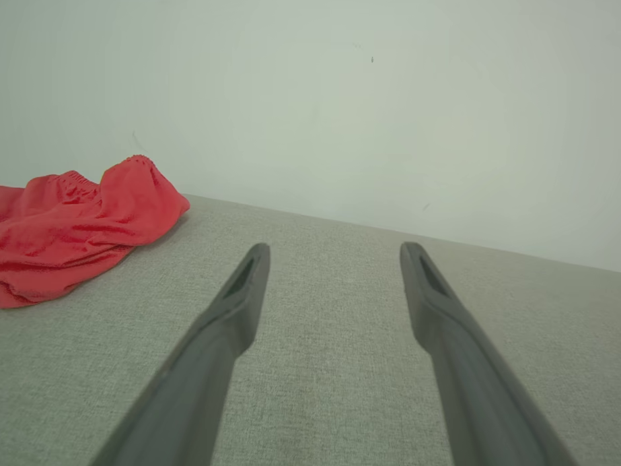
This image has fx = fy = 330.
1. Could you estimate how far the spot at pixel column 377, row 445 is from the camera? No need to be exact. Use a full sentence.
From the viewpoint of this photo, the spot at pixel column 377, row 445 is 20 cm away.
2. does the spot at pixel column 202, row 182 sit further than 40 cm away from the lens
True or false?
True.
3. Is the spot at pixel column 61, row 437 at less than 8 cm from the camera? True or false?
False.
